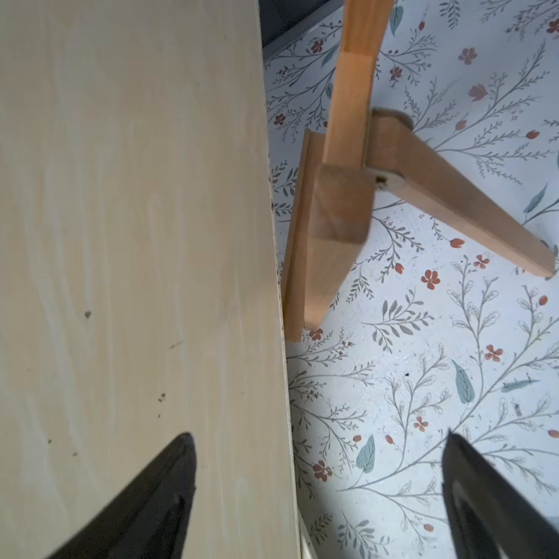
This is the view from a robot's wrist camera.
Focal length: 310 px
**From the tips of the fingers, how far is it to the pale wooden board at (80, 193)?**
0.141 metres

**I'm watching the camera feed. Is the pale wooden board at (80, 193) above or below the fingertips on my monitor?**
above

